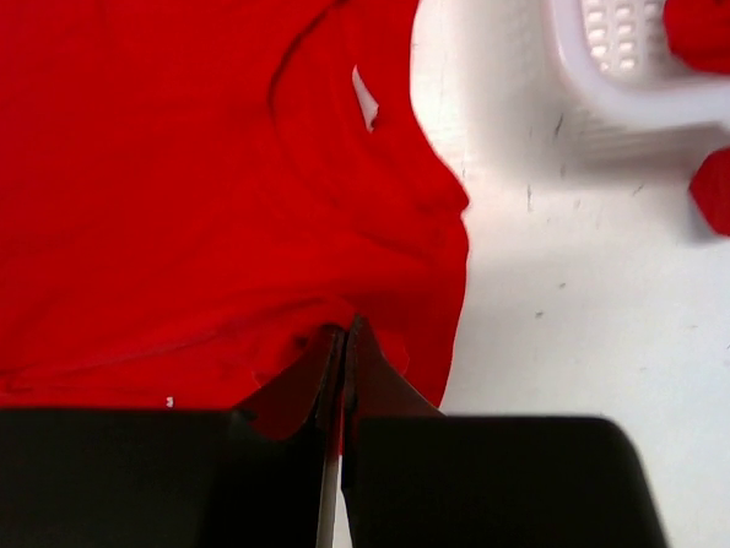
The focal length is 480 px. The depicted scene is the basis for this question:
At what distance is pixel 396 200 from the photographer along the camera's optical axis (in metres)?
0.275

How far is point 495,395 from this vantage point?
0.292m

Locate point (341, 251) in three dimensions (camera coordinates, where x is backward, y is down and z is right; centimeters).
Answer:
(-28.0, -1.3, -1.4)

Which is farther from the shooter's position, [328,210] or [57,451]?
[328,210]

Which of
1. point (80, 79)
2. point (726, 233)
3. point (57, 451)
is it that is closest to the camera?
point (57, 451)

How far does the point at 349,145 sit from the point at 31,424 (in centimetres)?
25.5

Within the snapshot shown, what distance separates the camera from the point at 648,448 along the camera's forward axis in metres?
0.296

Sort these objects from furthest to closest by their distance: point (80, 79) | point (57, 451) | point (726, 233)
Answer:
point (80, 79), point (726, 233), point (57, 451)

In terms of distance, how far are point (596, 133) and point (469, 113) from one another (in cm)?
7.6

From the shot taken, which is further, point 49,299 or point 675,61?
point 49,299

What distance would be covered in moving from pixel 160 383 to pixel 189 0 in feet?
0.728

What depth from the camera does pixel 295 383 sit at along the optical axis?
0.092 metres

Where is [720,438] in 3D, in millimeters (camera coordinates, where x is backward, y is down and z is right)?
(-295, 103, 223)

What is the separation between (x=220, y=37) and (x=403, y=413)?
26.4 cm

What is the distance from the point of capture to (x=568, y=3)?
6.70 inches

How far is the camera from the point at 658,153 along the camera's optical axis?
27.8 cm

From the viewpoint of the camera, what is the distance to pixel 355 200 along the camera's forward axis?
0.904ft

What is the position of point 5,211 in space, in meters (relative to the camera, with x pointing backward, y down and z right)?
(-0.278, -0.036, -0.209)

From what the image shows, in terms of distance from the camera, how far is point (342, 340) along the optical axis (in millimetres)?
122

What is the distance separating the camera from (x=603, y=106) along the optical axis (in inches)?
6.88

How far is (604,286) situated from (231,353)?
0.227 metres

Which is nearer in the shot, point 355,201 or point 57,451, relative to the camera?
point 57,451

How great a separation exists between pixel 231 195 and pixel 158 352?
10.3 cm
